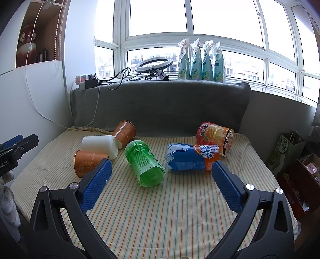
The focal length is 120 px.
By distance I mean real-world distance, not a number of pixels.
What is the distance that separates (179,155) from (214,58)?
0.549m

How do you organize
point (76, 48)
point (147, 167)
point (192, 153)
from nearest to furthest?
point (147, 167), point (192, 153), point (76, 48)

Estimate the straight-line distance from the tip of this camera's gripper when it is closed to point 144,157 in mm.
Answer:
137

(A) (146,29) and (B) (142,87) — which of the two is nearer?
(B) (142,87)

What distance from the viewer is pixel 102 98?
48.5 centimetres

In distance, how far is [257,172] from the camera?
236 millimetres

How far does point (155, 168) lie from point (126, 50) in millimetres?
1278

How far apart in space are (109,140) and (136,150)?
9.3cm

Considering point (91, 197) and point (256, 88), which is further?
point (256, 88)

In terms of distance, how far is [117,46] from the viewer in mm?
1023

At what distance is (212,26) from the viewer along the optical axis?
869 mm

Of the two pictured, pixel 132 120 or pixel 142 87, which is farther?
pixel 132 120

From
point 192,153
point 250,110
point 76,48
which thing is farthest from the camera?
point 76,48

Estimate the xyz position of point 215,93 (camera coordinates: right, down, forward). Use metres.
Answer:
(0.203, -0.122, 0.418)

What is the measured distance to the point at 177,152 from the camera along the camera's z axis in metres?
0.271

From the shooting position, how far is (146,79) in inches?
20.26

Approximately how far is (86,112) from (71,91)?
16.6cm

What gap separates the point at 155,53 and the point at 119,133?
1074 mm

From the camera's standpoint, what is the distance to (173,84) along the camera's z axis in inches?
17.11

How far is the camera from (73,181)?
0.243 meters

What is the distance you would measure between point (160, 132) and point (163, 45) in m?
0.968

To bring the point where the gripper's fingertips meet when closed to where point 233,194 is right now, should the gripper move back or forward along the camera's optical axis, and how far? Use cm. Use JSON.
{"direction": "back", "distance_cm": 6.6}

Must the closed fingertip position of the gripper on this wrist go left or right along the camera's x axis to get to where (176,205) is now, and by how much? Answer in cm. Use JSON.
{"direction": "right", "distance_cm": 2.9}

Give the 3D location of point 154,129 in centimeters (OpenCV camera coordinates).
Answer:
(-2.8, 1.3, 50.4)

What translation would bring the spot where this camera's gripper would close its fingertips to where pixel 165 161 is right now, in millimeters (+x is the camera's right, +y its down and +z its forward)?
(11, 62, 205)

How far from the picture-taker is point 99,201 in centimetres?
20.5

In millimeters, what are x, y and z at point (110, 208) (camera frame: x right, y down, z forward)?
(-101, 166, 193)
